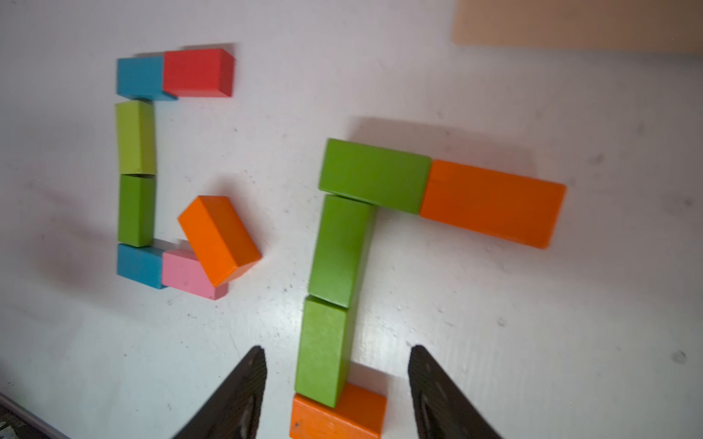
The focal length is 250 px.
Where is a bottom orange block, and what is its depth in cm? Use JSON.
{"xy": [355, 419], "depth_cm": 15.4}
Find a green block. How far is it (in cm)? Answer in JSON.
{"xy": [377, 176], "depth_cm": 13.9}
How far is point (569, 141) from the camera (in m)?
0.134
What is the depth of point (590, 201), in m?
0.133
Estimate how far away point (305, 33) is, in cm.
17.8
